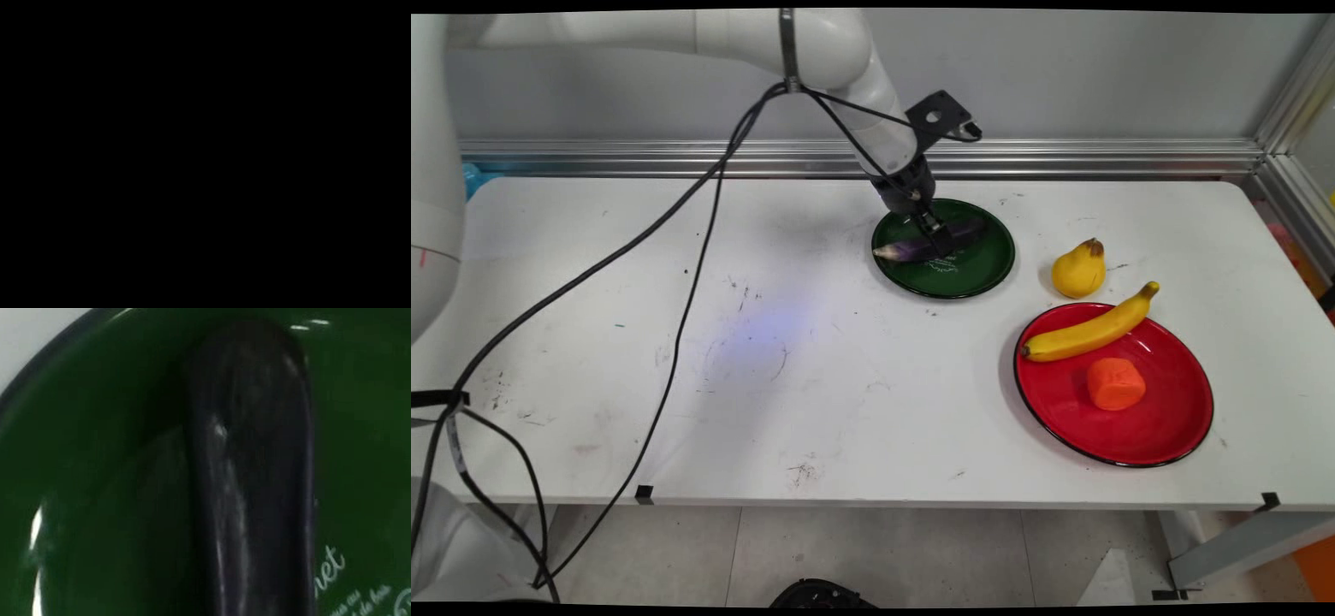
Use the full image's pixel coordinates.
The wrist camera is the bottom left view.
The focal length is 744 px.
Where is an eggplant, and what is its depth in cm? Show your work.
Pixel: (254, 543)
Endpoints: (203, 550), (311, 540)
Span in pixels = sqrt((311 - 203)^2 + (550 - 540)^2) = 108 px
Real span: about 3.1 cm
Depth = focal length * real span / span in pixels = 744 * 3.1 / 108 = 21.4 cm
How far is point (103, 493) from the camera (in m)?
0.247
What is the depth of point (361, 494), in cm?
24.6
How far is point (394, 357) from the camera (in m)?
0.251
